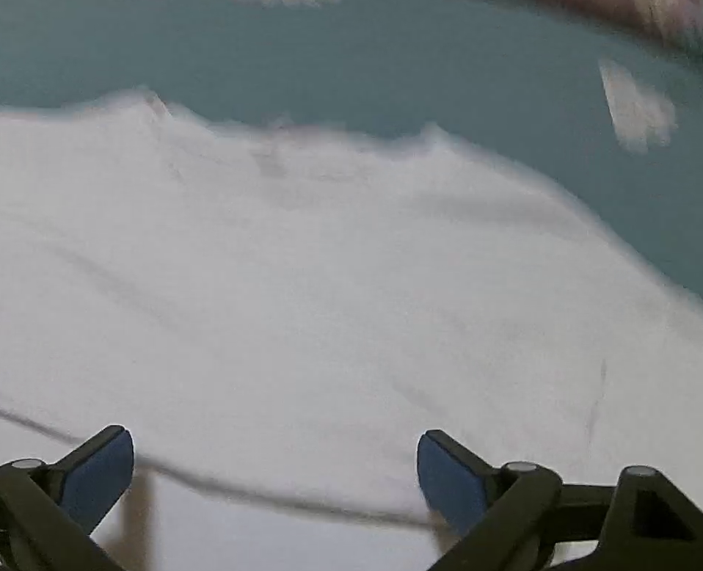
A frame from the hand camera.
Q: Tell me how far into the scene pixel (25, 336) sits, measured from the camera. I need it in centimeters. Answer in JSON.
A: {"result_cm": 18.7}
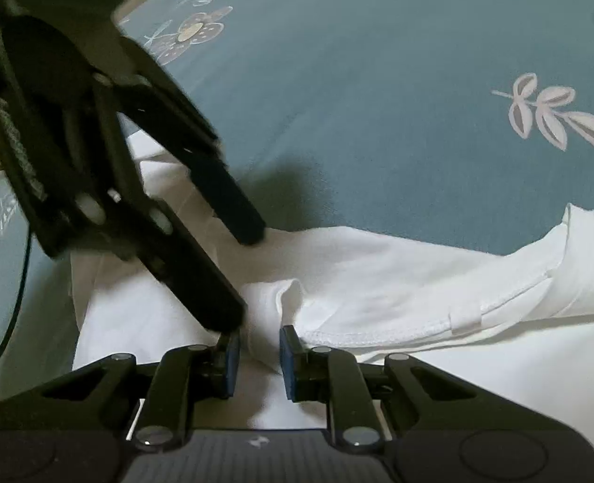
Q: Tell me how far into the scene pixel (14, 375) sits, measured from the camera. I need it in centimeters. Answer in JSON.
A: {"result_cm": 25.1}
